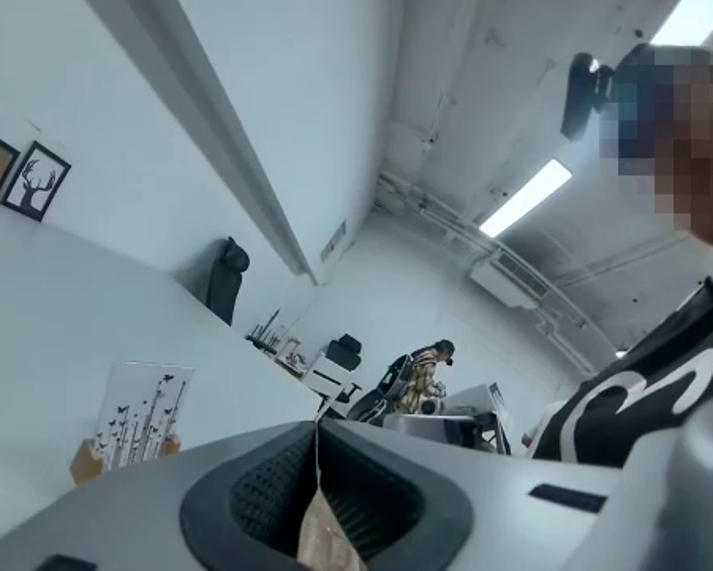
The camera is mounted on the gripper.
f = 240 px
[request] ok so the surface at (x=498, y=250) and the surface at (x=260, y=219), which one is further away from the camera in this shot
[reply] surface at (x=498, y=250)
[request] Verify: the surface at (x=132, y=154) has smaller depth from the camera than the surface at (x=407, y=207).
[reply] yes
[request] Quick check: how far is the surface at (x=407, y=207) from the surface at (x=304, y=269)? Measure in meters.
[reply] 1.72
[request] In this image, which is closer: the surface at (x=133, y=260) or the surface at (x=304, y=269)?
[reply] surface at (x=133, y=260)
[request] how far away is the surface at (x=464, y=283) from the camera in this shot
Measure in meters.
[reply] 3.50
